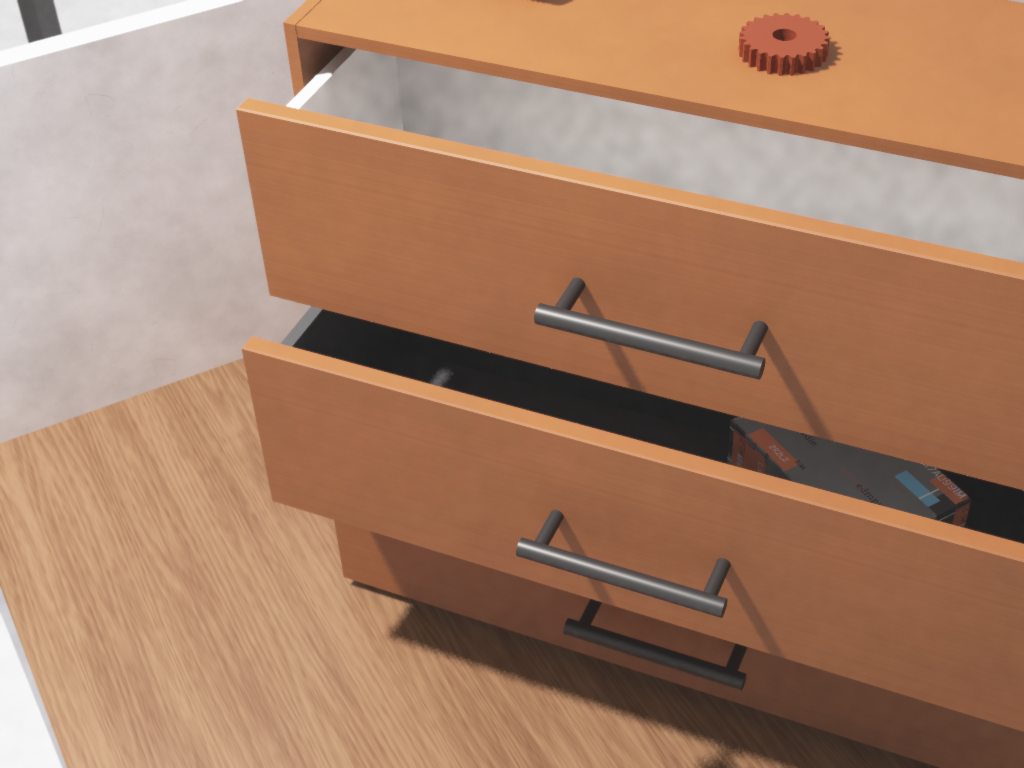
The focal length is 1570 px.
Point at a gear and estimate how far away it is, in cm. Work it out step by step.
Pixel: (783, 44)
Edges: (739, 41), (828, 47)
Apparent size = √((828 - 739)² + (47 - 41)²) = 89 px
Physical size ≈ 4.7 cm
Distance from the camera = focal length × physical size / apparent size = 1570 × 4.7 / 89 = 82.9 cm
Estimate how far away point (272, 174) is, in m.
0.854
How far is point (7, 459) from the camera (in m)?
1.241
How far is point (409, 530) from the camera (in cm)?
94.9
